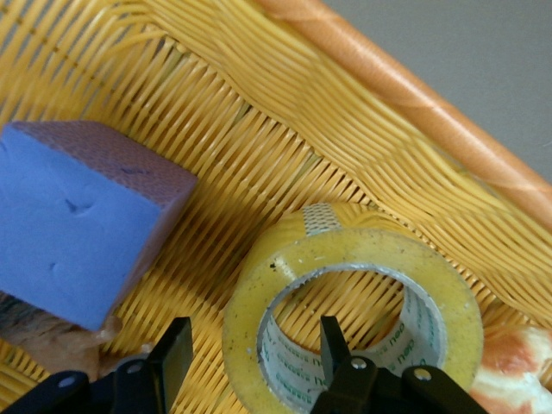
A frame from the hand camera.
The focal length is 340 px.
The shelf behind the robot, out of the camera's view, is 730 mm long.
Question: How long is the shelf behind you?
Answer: 730 mm

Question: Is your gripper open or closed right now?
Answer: It's open.

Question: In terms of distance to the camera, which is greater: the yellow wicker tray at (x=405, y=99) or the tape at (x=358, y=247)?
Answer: the tape

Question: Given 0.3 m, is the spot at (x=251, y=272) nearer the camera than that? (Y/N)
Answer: Y

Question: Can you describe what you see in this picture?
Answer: A yellow woven basket holds a roll of clear yellowish tape, a blue and purple block and a couple of partly visible items, with black gripper fingers at the bottom edge.

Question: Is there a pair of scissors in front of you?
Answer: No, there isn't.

